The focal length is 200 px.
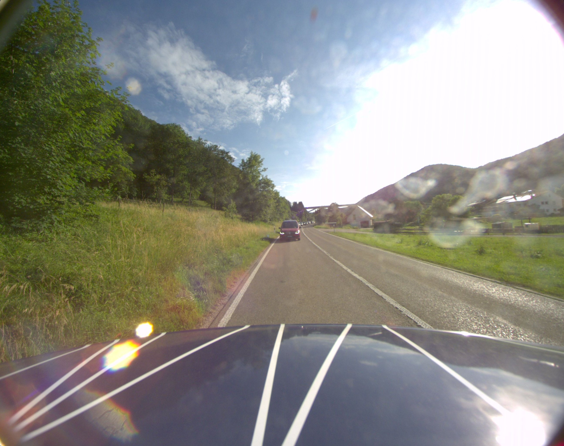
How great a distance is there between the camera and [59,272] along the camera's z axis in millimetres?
4007

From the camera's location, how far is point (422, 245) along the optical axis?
12.8m

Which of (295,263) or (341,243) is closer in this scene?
(295,263)

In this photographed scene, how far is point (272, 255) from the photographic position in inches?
407

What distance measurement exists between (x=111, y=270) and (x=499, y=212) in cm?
11751

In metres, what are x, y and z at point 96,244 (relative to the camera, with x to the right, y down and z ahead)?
(-5.99, 0.63, 6.35)

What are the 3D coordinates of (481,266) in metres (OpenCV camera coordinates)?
(7.47, 1.53, 7.44)

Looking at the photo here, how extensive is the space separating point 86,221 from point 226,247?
18.2 feet

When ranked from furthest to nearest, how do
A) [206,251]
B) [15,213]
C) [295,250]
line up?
[295,250] > [206,251] > [15,213]

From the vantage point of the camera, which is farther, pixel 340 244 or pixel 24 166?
pixel 340 244

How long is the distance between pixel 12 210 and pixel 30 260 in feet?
7.66

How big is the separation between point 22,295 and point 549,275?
42.7ft

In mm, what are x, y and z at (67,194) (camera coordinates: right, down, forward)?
(-6743, -969, 6205)

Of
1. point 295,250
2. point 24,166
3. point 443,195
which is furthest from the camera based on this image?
point 443,195

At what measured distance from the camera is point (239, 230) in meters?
18.6

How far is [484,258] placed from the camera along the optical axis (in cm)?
907

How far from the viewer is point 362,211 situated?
74.8m

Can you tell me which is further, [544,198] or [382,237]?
[544,198]

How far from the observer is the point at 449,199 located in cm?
4819

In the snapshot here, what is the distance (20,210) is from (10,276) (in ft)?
11.7

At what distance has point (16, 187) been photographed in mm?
5576

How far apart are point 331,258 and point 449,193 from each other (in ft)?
189

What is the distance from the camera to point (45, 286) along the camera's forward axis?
11.7 feet
